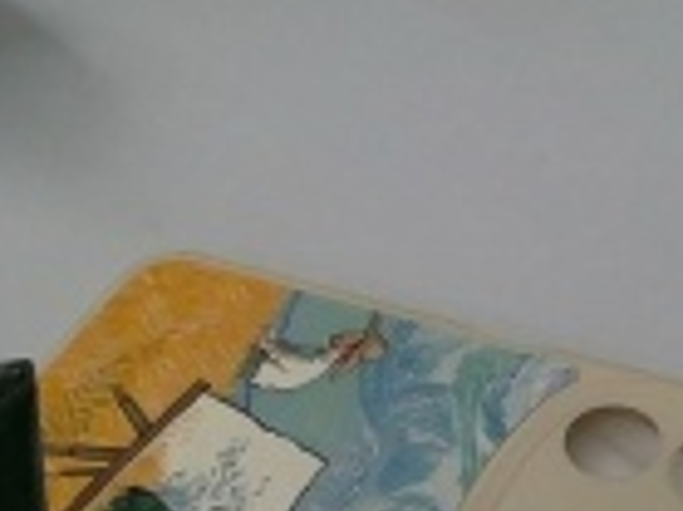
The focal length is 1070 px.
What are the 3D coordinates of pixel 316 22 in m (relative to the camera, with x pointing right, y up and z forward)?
(-0.007, 0.076, 0.357)

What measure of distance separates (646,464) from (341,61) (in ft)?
0.593

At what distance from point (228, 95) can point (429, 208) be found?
9.0 cm

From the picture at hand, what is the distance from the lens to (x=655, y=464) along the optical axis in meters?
0.192

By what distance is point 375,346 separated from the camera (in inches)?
9.00

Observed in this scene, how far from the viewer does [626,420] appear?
8.00 inches

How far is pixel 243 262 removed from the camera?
27.7cm

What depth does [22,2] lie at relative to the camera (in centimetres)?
41.3

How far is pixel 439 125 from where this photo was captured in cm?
30.2

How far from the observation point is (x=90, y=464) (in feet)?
0.728

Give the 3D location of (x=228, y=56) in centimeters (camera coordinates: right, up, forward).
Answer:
(-3.5, 6.4, 35.4)

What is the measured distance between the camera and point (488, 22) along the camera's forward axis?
33.6cm

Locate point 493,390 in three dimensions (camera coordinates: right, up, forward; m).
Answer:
(0.031, -0.027, 0.213)

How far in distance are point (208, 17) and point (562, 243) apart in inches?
6.75

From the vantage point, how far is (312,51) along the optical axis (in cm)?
34.5
